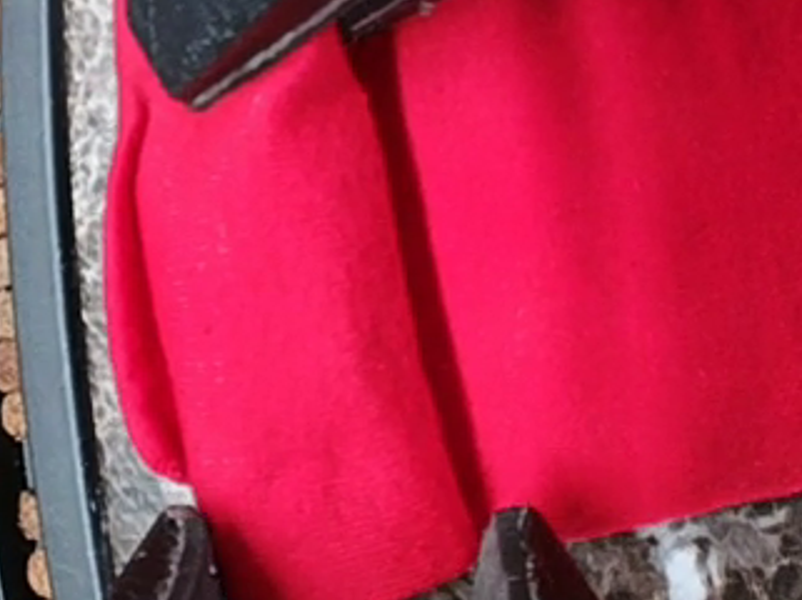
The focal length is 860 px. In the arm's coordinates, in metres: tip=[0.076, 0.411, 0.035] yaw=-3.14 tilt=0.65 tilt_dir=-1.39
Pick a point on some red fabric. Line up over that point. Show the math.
Red fabric: at (748, 201)
Spot straight below the gripper: (361, 543)
Offset right in the picture ≈ 0.043 m
Offset up in the picture ≈ 0.037 m
Picture right, in the arm's axes = (cos(yaw), sin(yaw)) = (cos(-3.14), sin(-3.14)) = (-1.000, -0.002)
Picture up, in the arm's axes = (-sin(yaw), cos(yaw)) = (0.002, -1.000)
Move = offset right · picture right + offset up · picture up = 0.043 · (-1.000, -0.002) + 0.037 · (0.002, -1.000) = (-0.043, -0.037) m
New position = tip + move = (0.076, 0.411) + (-0.043, -0.037) = (0.033, 0.374) m
Distance to move = √((-0.043)² + (-0.037)²) = 0.057 m
Lined up before moving (within 0.02 m)? 0.057 ≥ 0.02, so no
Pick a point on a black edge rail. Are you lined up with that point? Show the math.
Black edge rail: at (63, 458)
Spot straight below the gripper: (361, 543)
Offset right in the picture ≈ -0.045 m
Offset up in the picture ≈ 0.003 m
Picture right, in the arm's axes = (cos(yaw), sin(yaw)) = (cos(-3.14), sin(-3.14)) = (-1.000, -0.002)
Picture up, in the arm's axes = (-sin(yaw), cos(yaw)) = (0.002, -1.000)
Move = offset right · picture right + offset up · picture up = -0.045 · (-1.000, -0.002) + 0.003 · (0.002, -1.000) = (0.045, -0.003) m
New position = tip + move = (0.076, 0.411) + (0.045, -0.003) = (0.121, 0.408) m
Distance to move = √(0.045² + (-0.003)²) = 0.045 m
Lined up (within 0.02 m)? 0.045 ≥ 0.02, so no
